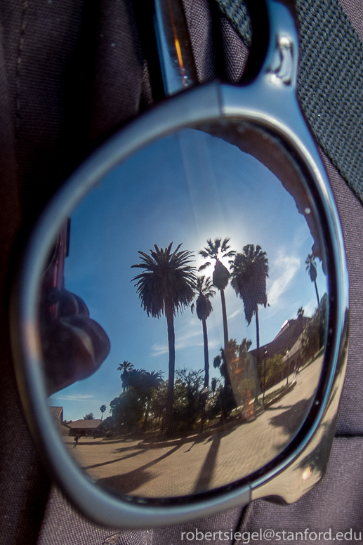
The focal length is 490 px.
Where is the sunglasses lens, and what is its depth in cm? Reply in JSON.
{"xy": [187, 312], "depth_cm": 6.8}
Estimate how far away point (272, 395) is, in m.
0.078
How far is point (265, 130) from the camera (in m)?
0.072
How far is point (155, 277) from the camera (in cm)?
6.6
